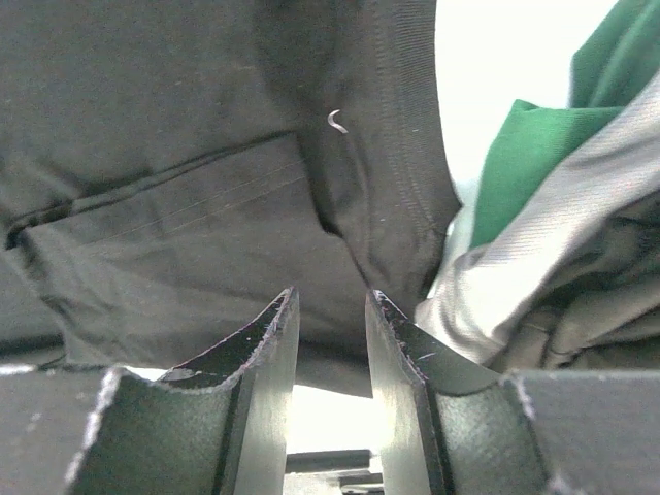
From the viewpoint, the t-shirt at x=155, y=155 is farther than the point at x=218, y=38 by approximately 1.2 inches.
Looking through the camera, the point at x=550, y=266 is about 6.1 inches away.
The point at x=547, y=343 sits 6.6 inches from the camera.
The vector from the t-shirt at x=155, y=155 to the point at x=547, y=343 has a length of 7.6 inches.
